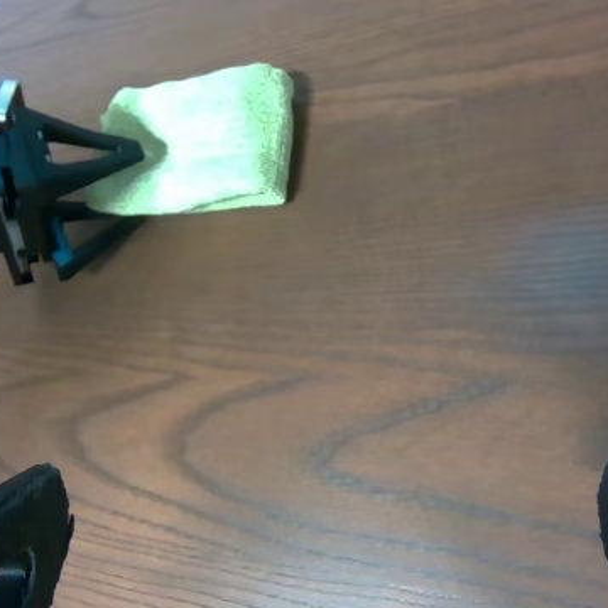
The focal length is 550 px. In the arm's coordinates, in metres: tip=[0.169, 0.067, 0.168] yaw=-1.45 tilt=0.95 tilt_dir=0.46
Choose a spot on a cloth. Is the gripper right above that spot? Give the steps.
Cloth: pixel (208, 124)
Going straight down, the gripper lands at: (489, 542)
Error right in the image ≈ -0.147 m
Error up in the image ≈ 0.259 m
Image right, in the arm's axes = (cos(yaw), sin(yaw)) = (cos(-1.45), sin(-1.45)) = (0.121, -0.993)
Image up, in the arm's axes = (-sin(yaw), cos(yaw)) = (0.993, 0.121)
Move = error right * image right + error up * image up = -0.147 * (0.121, -0.993) + 0.259 * (0.993, 0.121) = (0.239, 0.177) m
Goal = tip + move = (0.169, 0.067) + (0.239, 0.177) = (0.408, 0.244) m
Distance to move = sqrt(0.239^2 + 0.177^2) = 0.297 m
Lined up (within 0.02 m)? 0.297 >= 0.02, so no
